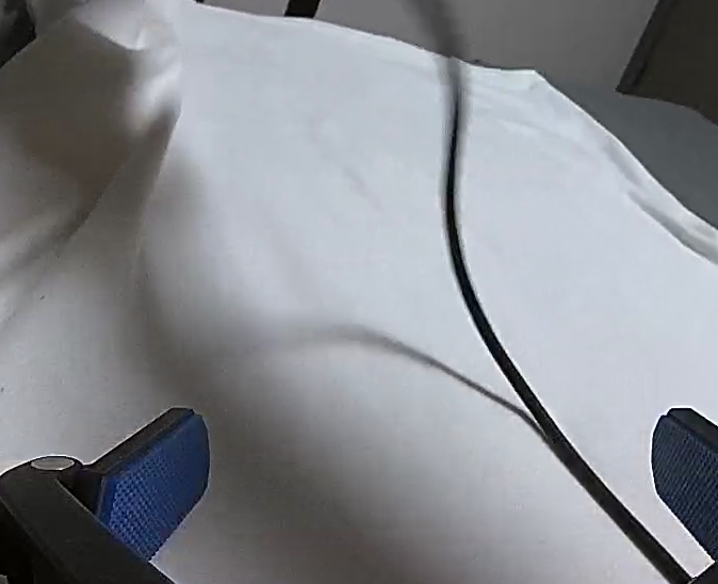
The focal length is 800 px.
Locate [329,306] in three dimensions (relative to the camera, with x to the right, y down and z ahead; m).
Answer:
(-0.009, 0.004, 0.236)

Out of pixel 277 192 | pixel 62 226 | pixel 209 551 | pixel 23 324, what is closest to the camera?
pixel 209 551

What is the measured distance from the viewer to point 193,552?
147mm

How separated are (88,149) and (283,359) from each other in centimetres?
10.8

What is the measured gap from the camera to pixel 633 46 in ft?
8.782

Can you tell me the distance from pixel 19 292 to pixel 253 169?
0.400ft

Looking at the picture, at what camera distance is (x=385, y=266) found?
0.269m

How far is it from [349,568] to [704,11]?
2.786 metres

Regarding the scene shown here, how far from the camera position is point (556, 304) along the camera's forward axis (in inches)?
11.48

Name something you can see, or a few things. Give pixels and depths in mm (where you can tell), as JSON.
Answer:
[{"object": "white garment", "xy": [325, 234], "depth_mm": 270}, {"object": "black cable", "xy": [485, 330]}]

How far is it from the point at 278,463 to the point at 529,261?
16.8 cm

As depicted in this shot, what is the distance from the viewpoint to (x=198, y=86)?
33.4cm

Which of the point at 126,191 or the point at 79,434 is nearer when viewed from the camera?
the point at 79,434

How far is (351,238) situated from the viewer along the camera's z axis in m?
0.275

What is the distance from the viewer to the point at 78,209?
0.744 feet

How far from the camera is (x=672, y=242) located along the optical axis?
40.4 centimetres

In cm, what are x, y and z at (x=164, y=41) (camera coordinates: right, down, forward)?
(-9.3, -11.6, 35.6)

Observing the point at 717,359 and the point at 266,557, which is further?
the point at 717,359
